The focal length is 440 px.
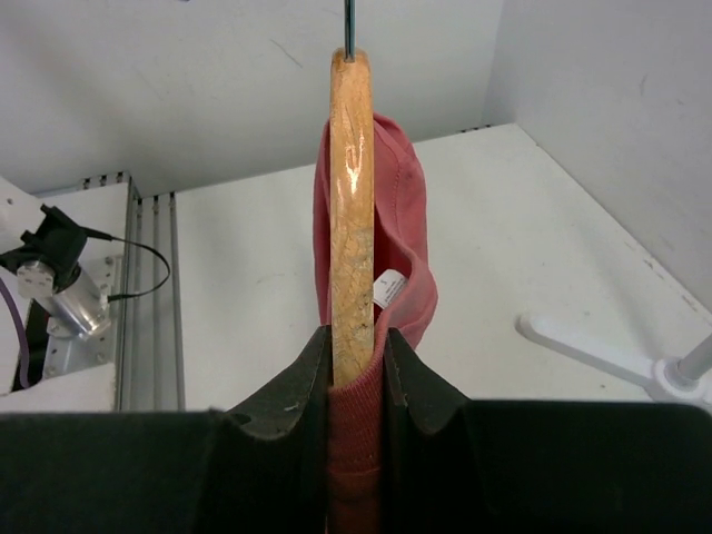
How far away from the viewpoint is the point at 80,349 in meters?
0.573

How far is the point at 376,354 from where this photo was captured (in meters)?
0.118

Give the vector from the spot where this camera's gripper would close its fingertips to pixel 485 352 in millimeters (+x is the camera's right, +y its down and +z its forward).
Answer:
(162, 82, 414)

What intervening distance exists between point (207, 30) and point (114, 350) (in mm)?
540

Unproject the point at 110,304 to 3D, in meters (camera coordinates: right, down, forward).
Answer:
(-0.359, 0.049, 0.621)

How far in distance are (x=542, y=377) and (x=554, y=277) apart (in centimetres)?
17.2

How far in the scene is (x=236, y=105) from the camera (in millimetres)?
831

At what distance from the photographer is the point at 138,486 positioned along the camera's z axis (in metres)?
0.031

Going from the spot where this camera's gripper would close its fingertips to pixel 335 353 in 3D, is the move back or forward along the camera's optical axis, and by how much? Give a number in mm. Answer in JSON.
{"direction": "back", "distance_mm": 33}

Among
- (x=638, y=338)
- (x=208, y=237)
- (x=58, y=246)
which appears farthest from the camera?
(x=208, y=237)

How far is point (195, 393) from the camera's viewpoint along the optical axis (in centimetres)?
53.8

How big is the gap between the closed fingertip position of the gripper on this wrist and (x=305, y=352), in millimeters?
31

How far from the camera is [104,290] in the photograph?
0.629m

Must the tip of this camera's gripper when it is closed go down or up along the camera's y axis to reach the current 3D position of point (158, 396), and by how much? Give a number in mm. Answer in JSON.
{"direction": "down", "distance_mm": 135}

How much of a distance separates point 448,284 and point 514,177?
29.1cm

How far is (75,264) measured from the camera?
0.534 meters

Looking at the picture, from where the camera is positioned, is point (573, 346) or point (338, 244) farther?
point (573, 346)

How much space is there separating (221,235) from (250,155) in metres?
0.262

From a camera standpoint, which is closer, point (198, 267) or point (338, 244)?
point (338, 244)

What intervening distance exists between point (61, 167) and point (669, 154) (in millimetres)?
1013

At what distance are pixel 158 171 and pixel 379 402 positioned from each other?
0.901 m

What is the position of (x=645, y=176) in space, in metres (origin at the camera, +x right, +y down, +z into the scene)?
(0.420, -0.138, 0.640)

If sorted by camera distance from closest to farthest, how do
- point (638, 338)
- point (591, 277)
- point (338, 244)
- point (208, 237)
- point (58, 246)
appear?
point (338, 244), point (58, 246), point (638, 338), point (591, 277), point (208, 237)

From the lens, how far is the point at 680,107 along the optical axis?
56.6 centimetres

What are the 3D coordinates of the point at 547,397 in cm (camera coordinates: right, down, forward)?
(22.3, 15.3, 52.0)

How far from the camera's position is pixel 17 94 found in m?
0.714
